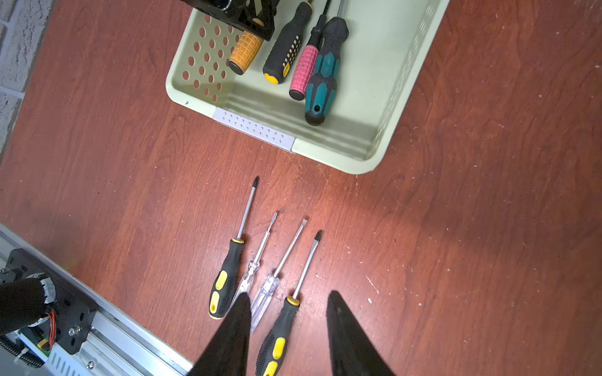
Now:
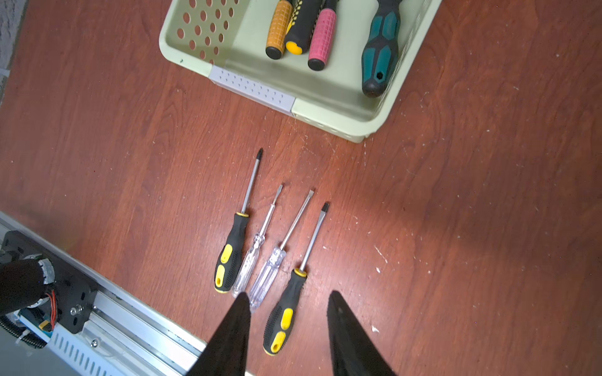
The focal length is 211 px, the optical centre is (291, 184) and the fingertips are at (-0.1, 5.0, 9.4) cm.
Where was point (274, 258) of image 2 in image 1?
[267, 286]
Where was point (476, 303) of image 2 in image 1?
[467, 337]
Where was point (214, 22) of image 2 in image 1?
[217, 61]
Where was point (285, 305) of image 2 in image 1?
[278, 334]
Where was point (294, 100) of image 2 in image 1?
[294, 140]
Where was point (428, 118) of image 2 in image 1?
[417, 152]
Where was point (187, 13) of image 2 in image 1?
[192, 56]
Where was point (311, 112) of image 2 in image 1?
[310, 152]
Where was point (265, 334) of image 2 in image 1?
[257, 362]
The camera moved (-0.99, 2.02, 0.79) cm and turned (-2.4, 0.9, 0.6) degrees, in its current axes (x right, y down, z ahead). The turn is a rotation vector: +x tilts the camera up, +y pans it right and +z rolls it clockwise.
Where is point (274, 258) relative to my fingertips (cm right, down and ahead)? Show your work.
Match in image 1: (267, 286)
Lens distortion: small, but non-square pixels can throw off triangulation
Estimated depth ≈ 23.0 cm
Right of the camera ≈ -1.9 cm
Down from the camera ≈ 7.6 cm
From the fingertips = (right, down, depth) - fingertips = (-1.9, 7.6, 23.0) - (-0.1, 5.0, 9.4) = (-1.8, 2.6, 13.6) cm
Between the fingers? no
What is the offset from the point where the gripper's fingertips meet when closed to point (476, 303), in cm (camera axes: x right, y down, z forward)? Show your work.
Match in image 1: (467, 337)
Lens distortion: small
Corrected for the turn = (467, 337) rotated by (2.4, -0.9, -0.6) degrees = (458, 320)
Parallax in x = 458 - 476 = -18 px
Pixels from centre = 458 - 291 = 167 px
Depth = (focal length × move right - pixels from centre × move ahead) / parallax = (211 × (-0.99) - 167 × 0.79) / (-18) = (-208.89 - 131.93) / (-18) = -340.82 / (-18) = 18.9 cm
Right of the camera ≈ 16.6 cm
Down from the camera ≈ 10.0 cm
From the fingertips = (right, down, depth) - fingertips = (16.6, 10.0, 18.9) - (-0.1, 5.0, 9.4) = (16.7, 5.0, 9.5) cm
Between the fingers? no
